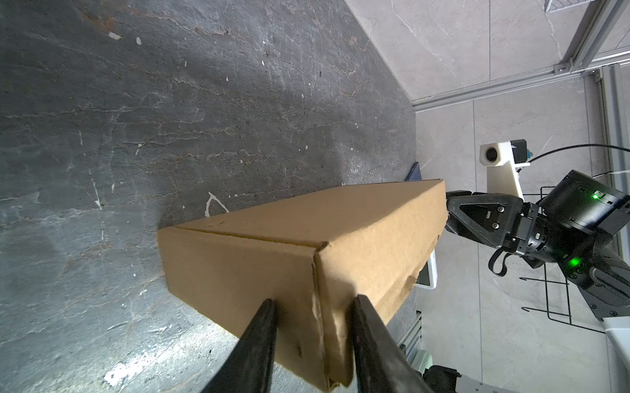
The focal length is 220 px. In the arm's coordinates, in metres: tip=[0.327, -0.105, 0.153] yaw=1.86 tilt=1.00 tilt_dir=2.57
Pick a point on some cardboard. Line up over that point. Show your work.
Cardboard: at (309, 250)
Where the gripper would land: (312, 313)
Gap right in the image ≈ -0.013 m
Gap up in the image ≈ 0.027 m
Image right, in the arm's axes = (cos(yaw), sin(yaw)) = (cos(1.86), sin(1.86)) = (-0.285, 0.958)
Image up, in the arm's axes = (-sin(yaw), cos(yaw)) = (-0.958, -0.285)
Move = gap right × image right + gap up × image up = -0.013 × (-0.285, 0.958) + 0.027 × (-0.958, -0.285) = (-0.022, -0.020) m
Target = tip + move = (0.327, -0.105) + (-0.022, -0.020) = (0.305, -0.125) m
Distance to move = √((-0.022)² + (-0.020)²) = 0.030 m
Lined up before the move (within 0.02 m)? 0.030 ≥ 0.02, so no
